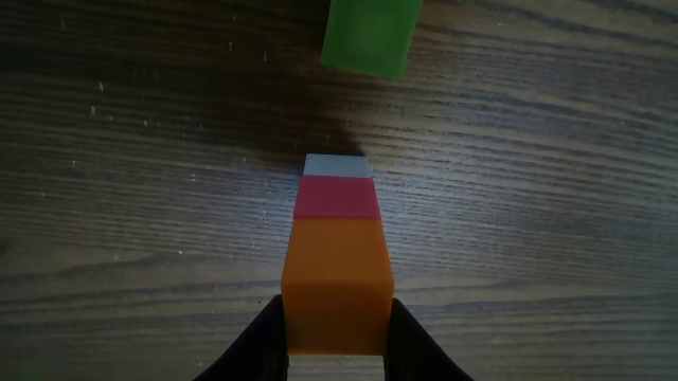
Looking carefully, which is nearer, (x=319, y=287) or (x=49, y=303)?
(x=319, y=287)

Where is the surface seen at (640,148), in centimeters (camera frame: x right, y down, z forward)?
(13.1, -1.8, 14.5)

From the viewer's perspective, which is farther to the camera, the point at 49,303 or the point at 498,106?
the point at 49,303

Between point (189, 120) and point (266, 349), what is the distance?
0.327 ft

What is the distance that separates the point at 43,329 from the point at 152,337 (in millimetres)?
59

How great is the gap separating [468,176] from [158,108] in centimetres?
13.2

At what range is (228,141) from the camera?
0.142 metres

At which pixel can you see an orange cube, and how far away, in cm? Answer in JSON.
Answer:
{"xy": [334, 280], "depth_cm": 7.9}

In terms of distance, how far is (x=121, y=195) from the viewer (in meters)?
0.153

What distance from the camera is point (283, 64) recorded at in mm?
128

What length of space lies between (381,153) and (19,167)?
155mm

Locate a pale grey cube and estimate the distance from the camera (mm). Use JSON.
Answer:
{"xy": [338, 165], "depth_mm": 134}

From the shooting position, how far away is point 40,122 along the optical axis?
137 mm

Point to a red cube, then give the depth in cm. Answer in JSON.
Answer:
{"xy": [336, 198], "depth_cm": 11.0}

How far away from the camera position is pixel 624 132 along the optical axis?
0.141 metres

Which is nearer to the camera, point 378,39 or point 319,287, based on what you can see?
point 319,287

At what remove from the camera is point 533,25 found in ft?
0.404

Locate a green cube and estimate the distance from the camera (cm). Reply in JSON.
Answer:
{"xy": [370, 34], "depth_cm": 9.9}

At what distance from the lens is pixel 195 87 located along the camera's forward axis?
13.2cm

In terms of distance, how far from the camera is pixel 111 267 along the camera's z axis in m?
0.170

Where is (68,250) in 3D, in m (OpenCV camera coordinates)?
(-0.128, 0.029, 0.165)
